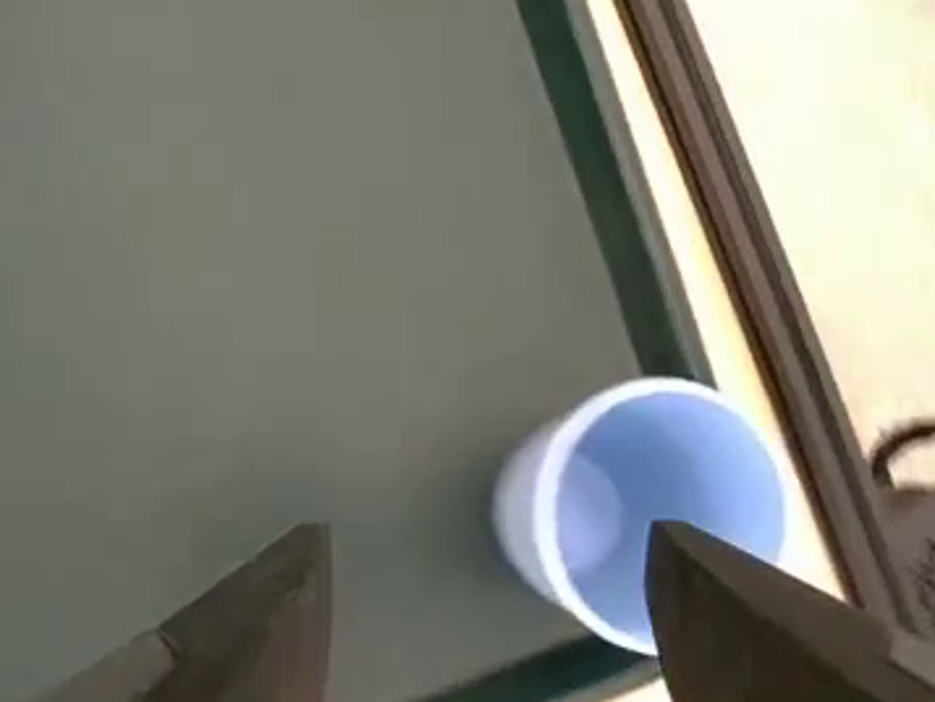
The distance from the fingertips to the cup is 18.8 cm.
